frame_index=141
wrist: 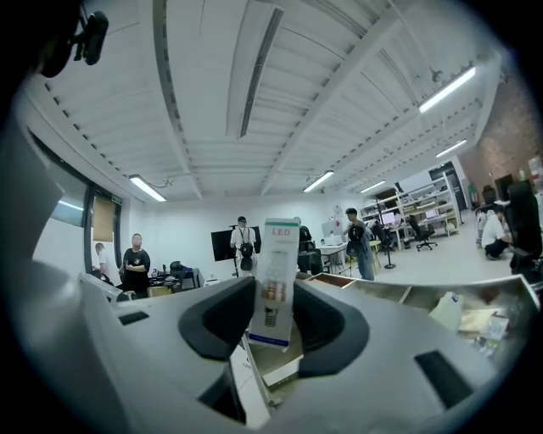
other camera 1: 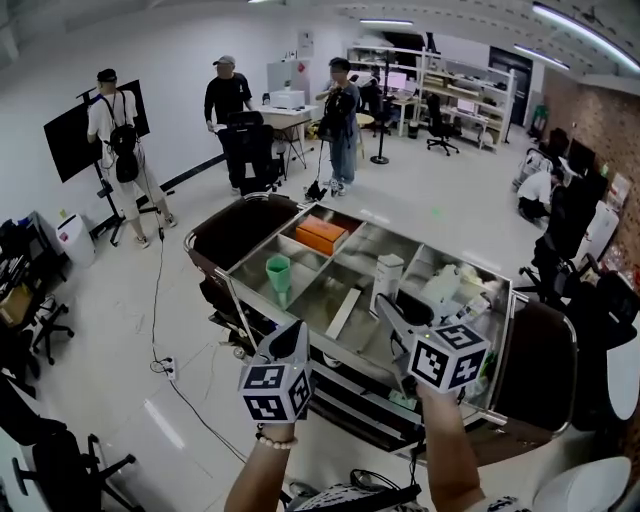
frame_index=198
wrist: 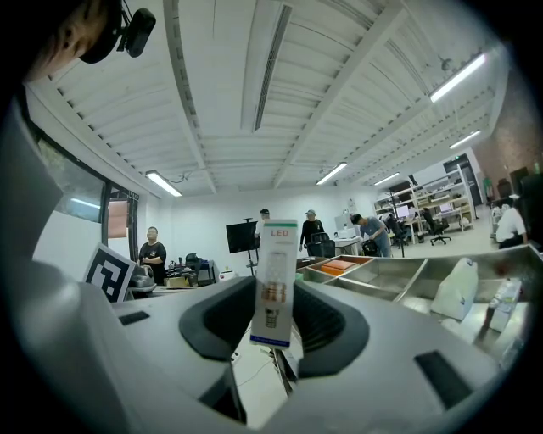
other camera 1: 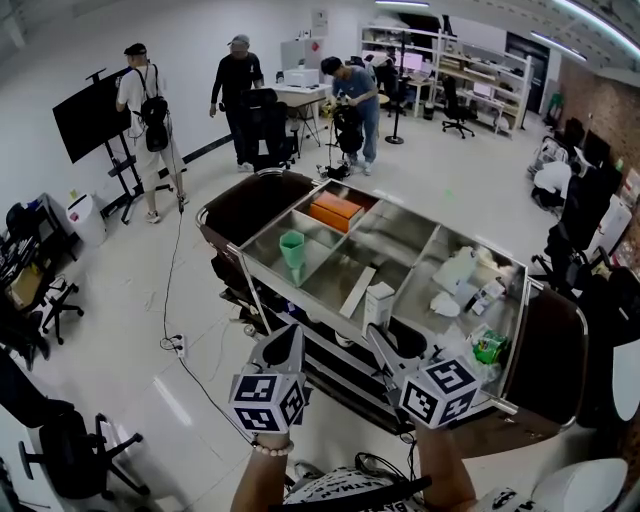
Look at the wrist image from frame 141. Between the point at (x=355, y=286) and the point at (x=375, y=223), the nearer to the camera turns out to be the point at (x=355, y=286).
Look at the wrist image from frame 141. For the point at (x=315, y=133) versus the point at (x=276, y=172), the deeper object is the point at (x=276, y=172).
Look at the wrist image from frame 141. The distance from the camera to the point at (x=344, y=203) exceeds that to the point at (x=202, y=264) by 6 ft.
